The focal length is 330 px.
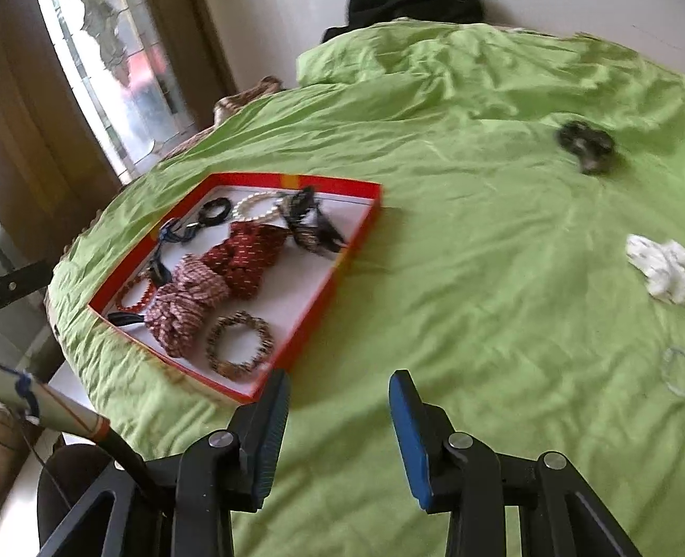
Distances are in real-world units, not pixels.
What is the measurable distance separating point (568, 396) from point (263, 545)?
231mm

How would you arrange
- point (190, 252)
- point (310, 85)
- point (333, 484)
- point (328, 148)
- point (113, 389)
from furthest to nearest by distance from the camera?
point (310, 85), point (328, 148), point (190, 252), point (113, 389), point (333, 484)

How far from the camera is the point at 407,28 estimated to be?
1.740 feet

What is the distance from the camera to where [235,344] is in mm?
254

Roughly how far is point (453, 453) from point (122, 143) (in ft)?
3.96

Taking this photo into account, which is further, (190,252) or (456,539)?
(190,252)

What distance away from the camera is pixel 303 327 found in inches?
9.47

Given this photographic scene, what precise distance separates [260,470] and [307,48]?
1.20m

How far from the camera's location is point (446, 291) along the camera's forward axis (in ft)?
0.87

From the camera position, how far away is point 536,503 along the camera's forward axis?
2.15 inches

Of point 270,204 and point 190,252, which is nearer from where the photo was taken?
point 190,252

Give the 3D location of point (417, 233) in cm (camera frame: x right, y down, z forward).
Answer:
(7.6, -4.6, 32.1)

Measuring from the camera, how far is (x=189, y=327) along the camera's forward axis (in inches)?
9.68

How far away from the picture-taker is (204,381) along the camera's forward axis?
224mm

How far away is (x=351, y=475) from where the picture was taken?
0.571ft

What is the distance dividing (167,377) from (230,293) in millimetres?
96

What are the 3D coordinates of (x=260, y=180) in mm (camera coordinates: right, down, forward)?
(-110, -134, 418)

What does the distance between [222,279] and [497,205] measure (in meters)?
0.30

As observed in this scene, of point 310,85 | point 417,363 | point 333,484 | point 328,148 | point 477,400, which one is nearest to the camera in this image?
point 333,484

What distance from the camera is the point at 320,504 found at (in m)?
0.16

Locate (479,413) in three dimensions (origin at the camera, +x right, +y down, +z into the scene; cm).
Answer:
(9.1, 8.7, 18.6)

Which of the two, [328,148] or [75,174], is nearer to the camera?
[328,148]

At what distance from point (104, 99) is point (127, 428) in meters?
1.06
